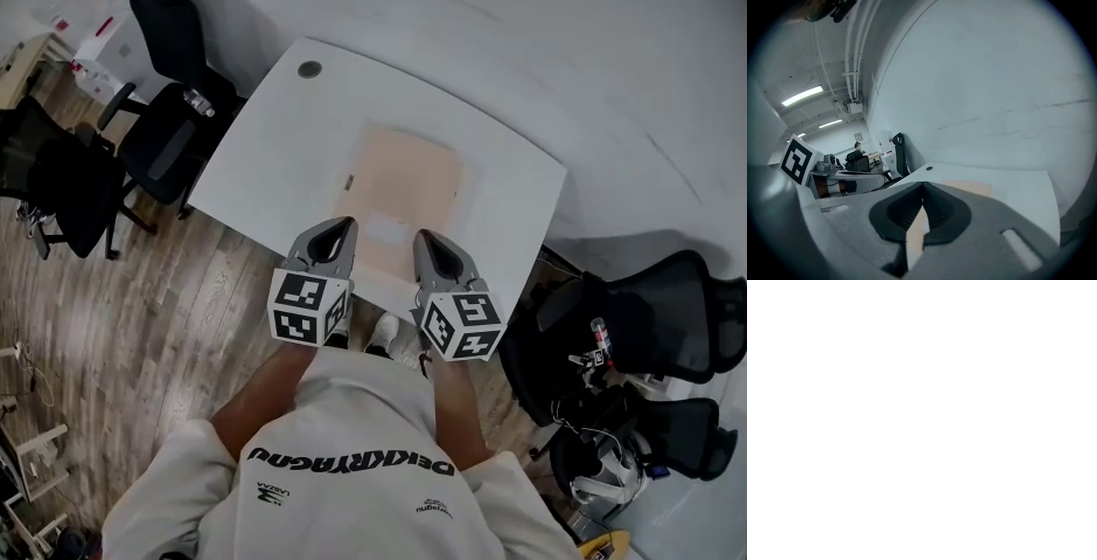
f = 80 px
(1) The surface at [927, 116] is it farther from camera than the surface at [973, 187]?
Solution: yep
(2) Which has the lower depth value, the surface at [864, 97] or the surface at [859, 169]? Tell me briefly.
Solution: That's the surface at [859, 169].
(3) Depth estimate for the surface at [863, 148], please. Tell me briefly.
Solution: I'd say 4.1 m.
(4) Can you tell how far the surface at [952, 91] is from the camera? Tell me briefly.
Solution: The camera is 0.5 m from the surface at [952, 91].
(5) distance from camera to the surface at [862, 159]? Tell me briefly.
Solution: 1.4 m or so.
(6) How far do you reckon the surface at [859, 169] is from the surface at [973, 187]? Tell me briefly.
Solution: The distance is about 1.8 m.
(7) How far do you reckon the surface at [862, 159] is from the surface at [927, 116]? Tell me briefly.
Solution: Roughly 1.6 m in a straight line.
